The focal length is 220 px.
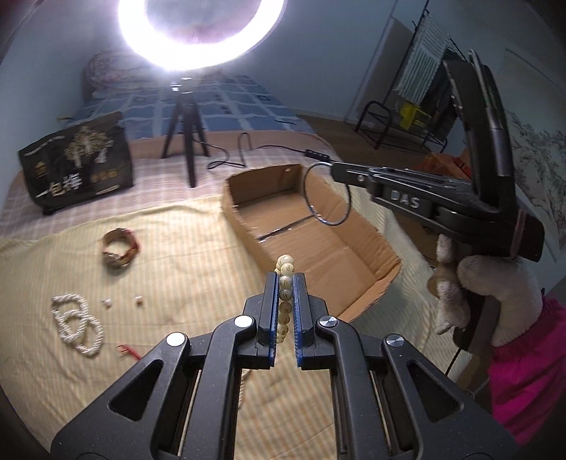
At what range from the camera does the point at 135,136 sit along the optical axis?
467 millimetres

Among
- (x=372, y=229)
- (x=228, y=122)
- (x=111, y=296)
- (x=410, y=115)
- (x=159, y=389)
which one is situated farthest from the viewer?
(x=410, y=115)

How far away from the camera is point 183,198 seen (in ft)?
1.163

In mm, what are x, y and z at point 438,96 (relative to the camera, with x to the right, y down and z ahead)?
(1596, -1303, 1530)

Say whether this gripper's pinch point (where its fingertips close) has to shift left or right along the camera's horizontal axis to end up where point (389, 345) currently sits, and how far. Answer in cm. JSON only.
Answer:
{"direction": "right", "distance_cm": 3.5}

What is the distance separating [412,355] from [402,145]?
2660 mm

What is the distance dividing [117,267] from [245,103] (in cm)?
82.4

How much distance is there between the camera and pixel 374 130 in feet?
7.003

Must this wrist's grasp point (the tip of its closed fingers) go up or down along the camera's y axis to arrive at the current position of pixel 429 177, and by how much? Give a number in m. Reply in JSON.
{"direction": "up", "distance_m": 0.074}

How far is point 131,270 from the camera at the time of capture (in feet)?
0.793

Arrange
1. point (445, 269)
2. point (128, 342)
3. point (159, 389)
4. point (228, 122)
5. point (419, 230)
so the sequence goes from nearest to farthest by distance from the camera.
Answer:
point (159, 389), point (445, 269), point (128, 342), point (228, 122), point (419, 230)

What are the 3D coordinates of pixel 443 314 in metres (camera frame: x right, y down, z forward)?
(0.123, 0.070, 0.123)

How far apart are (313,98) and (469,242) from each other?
2.048 metres

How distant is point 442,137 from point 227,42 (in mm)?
2765

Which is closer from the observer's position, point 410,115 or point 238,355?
point 238,355

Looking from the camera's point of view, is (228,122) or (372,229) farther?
(228,122)

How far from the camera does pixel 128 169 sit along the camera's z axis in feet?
1.023

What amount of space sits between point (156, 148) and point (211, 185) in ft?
0.671

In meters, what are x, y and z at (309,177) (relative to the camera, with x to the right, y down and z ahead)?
(0.048, -0.086, 0.399)

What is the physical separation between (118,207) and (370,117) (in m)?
2.464

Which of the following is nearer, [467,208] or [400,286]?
[467,208]

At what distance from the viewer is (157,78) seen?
2.437ft

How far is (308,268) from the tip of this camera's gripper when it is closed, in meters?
0.196

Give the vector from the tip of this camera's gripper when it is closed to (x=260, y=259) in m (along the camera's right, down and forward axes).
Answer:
(-0.029, 0.011, 0.144)

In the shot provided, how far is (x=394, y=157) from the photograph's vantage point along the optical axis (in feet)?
5.835

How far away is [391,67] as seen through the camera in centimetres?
165.2

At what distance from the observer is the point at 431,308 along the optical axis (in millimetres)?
318
